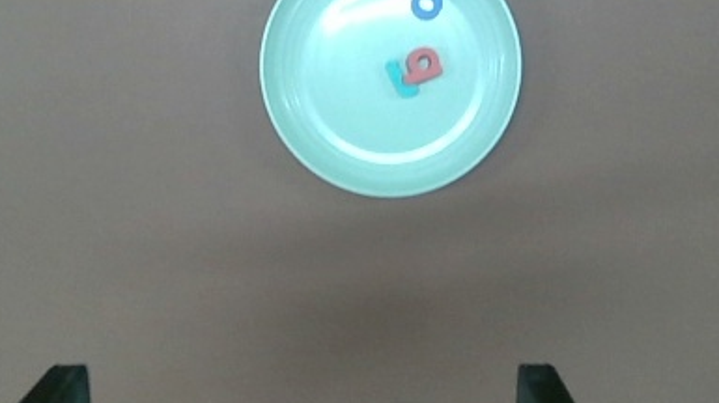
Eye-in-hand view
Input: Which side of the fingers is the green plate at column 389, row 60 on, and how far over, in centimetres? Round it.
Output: 4 cm to the right
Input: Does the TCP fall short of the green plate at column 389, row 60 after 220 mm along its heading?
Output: Yes
